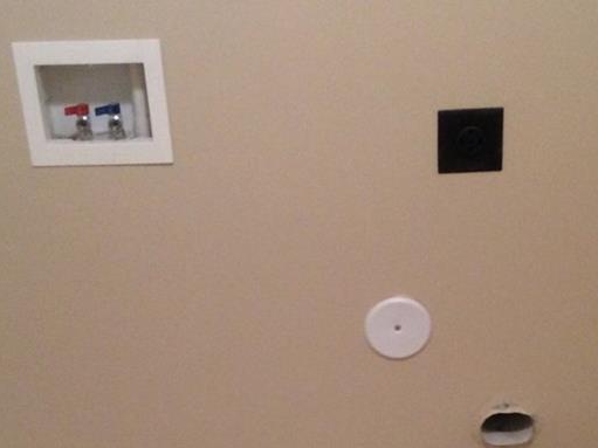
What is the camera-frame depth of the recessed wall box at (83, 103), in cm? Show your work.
Edges: (20, 103), (166, 103)
Physical span across the view ≈ 25.7 cm
Span in pixels = 166 − 20 = 146 px
Focal length ≈ 1110 px
Distance = focal length × physical span / span in pixels = 1110 × 25.7 / 146 = 195.4 cm
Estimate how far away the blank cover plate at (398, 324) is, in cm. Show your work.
Edges: (364, 328), (431, 328)
Physical span across the view ≈ 12.9 cm
Span in pixels = 431 − 364 = 67 px
Distance = focal length × physical span / span in pixels = 1110 × 12.9 / 67 = 213.7 cm
